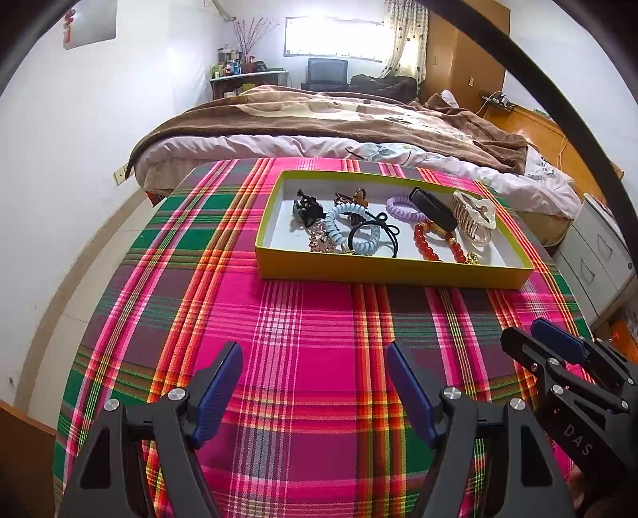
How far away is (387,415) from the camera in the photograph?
0.132 meters

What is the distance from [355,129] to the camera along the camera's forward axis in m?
0.723

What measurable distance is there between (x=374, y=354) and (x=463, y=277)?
4.35 inches

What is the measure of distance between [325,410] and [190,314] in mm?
125

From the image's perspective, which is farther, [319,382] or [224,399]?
[319,382]

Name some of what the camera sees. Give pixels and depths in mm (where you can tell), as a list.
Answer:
- black elastic band (379,235)
- shallow yellow-green box (393,275): 192 mm

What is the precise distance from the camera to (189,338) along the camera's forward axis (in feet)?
0.528

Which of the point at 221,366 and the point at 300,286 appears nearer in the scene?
the point at 221,366

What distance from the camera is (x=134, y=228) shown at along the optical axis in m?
1.067

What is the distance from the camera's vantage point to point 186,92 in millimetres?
1401

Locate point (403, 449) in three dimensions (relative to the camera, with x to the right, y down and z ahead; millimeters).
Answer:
(53, 104, 116)

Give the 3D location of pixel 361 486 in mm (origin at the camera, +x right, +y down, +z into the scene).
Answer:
(26, 119, 101)

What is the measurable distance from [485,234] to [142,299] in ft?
1.179

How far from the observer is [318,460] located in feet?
0.370

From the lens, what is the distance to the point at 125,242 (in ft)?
3.267

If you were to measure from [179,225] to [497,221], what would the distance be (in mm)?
393

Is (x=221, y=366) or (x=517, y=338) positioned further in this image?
(x=517, y=338)

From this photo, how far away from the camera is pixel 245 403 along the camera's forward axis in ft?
0.440
